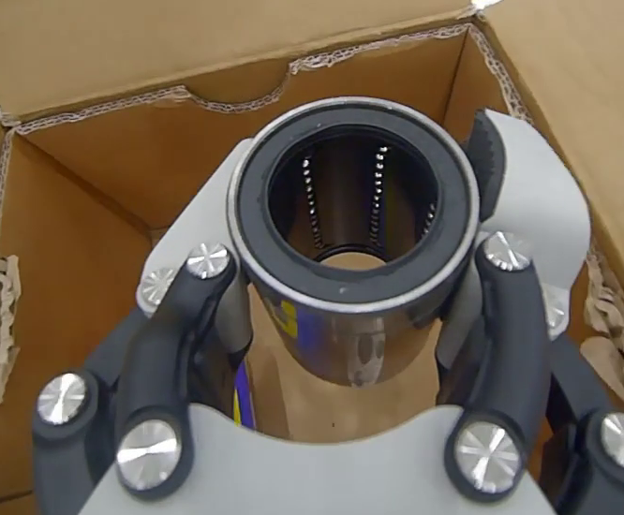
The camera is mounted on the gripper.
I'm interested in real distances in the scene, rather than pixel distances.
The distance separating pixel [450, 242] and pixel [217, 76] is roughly 5.9 in.
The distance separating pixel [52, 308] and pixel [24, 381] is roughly 1.3 in.
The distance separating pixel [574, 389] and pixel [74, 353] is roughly 8.4 in.
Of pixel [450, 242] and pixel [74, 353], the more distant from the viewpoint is pixel [74, 353].
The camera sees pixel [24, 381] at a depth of 7.7 in.
